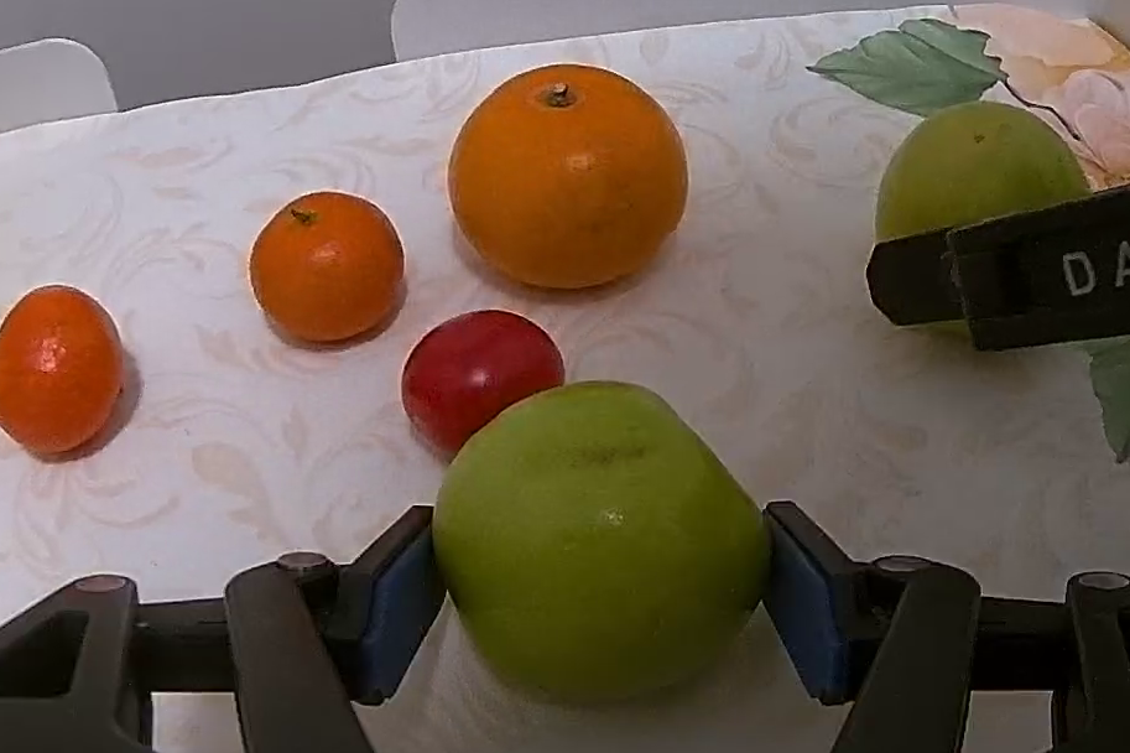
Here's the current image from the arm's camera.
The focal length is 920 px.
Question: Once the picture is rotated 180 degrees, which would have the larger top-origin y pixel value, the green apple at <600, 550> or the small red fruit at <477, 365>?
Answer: the small red fruit

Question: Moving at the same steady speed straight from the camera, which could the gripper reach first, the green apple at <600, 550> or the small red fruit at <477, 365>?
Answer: the green apple

